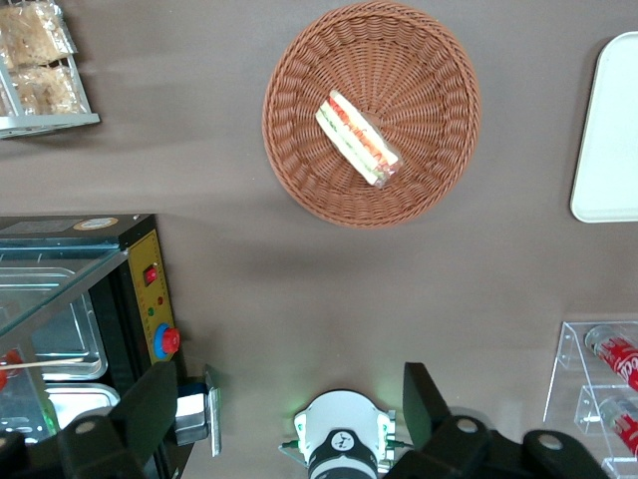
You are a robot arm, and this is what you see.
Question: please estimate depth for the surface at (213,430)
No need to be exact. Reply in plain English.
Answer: From where the picture was taken, the surface at (213,430) is about 73 centimeters away.

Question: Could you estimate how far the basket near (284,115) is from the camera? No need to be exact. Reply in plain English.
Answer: The depth of the basket near (284,115) is 55 centimeters.

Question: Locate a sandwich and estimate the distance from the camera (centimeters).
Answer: (359,137), 49 centimeters

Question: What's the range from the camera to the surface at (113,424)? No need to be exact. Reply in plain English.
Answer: In this image, the depth of the surface at (113,424) is roughly 11 centimeters.

